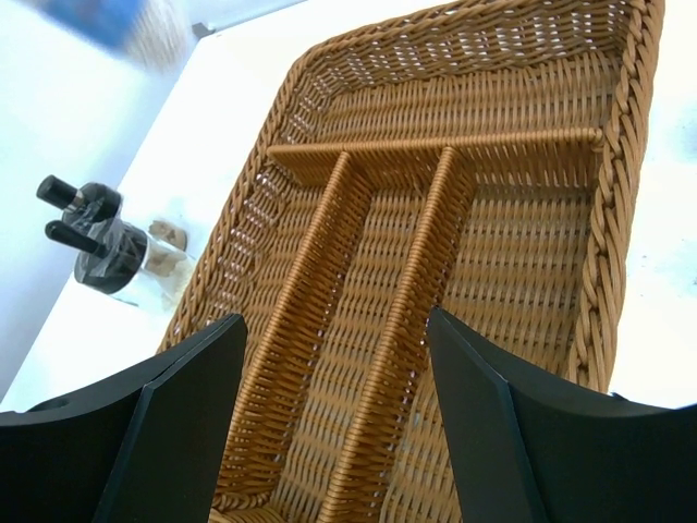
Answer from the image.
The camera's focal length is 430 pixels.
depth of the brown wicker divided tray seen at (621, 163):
8.1 in
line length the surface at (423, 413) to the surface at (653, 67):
8.9 in
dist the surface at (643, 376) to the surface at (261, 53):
22.6 in
